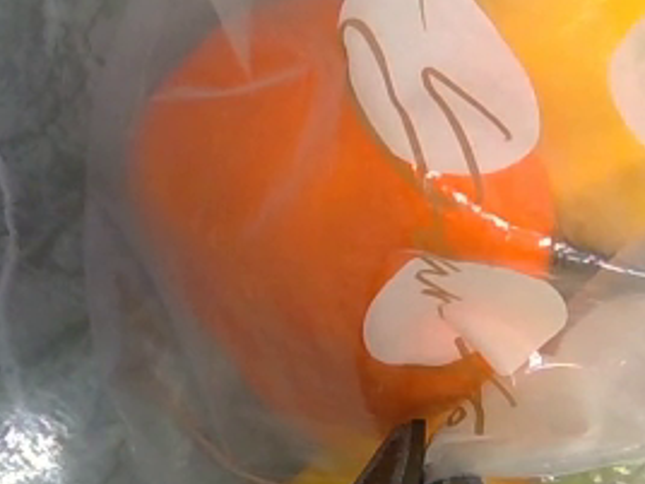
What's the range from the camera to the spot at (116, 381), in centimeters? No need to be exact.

20 cm

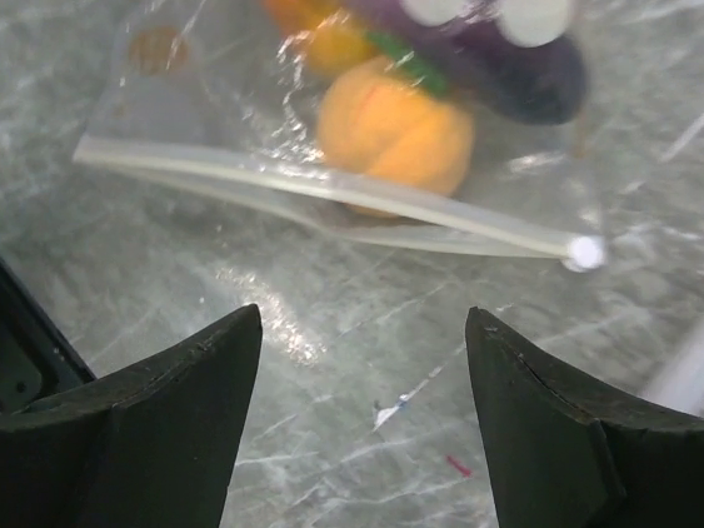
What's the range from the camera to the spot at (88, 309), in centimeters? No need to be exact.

31 cm

